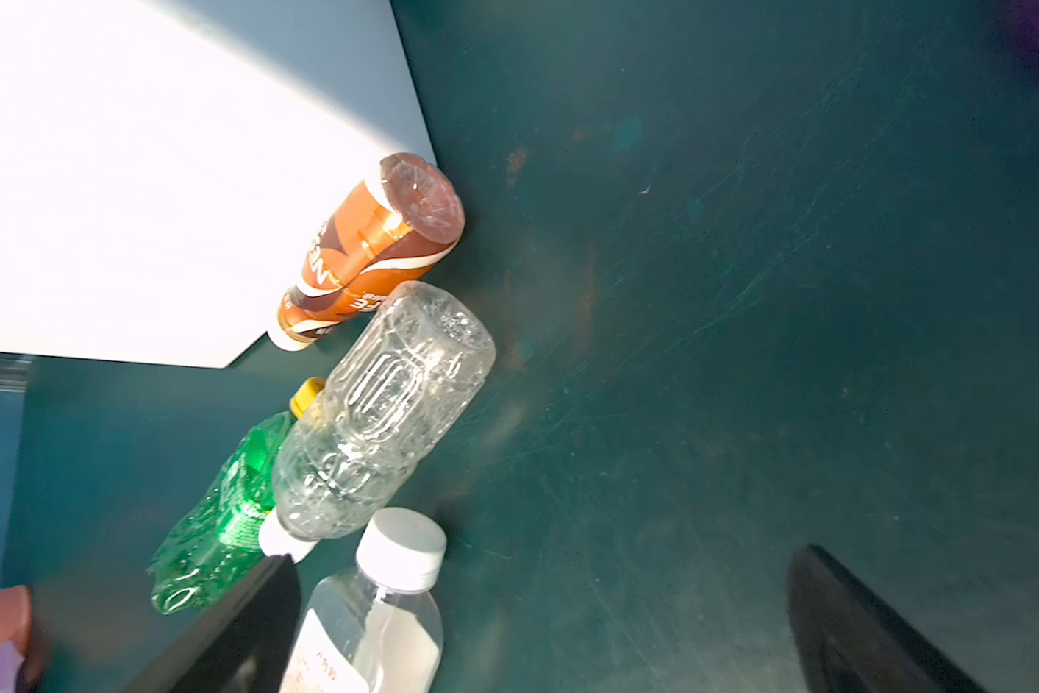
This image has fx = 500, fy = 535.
Sliding the green bottle at pixel (207, 552) straight sideways out of the frame, which way is the longer trip, right or left?

Right.

To approach the green bottle at pixel (207, 552), should a gripper at the image's centre head right or left in the picture?

Left.

